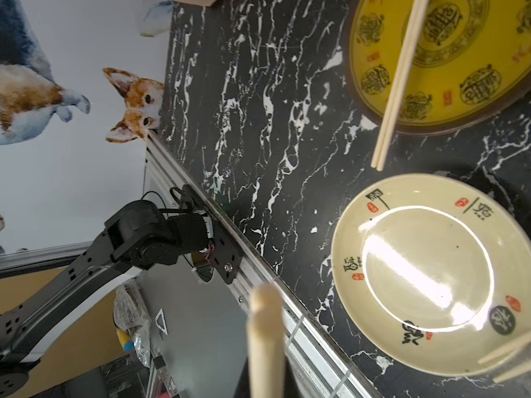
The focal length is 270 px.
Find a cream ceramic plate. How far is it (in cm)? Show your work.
Pixel: (437, 268)
Edges: (382, 349), (489, 197)
Span in pixels = √((489 - 382)² + (349 - 197)²) = 186 px
Physical span ≈ 14.8 cm
Distance = focal length · physical span / span in pixels = 270 · 14.8 / 186 = 21.5 cm
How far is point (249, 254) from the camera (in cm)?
40.8
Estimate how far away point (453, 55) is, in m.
0.19
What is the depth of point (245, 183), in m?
0.40
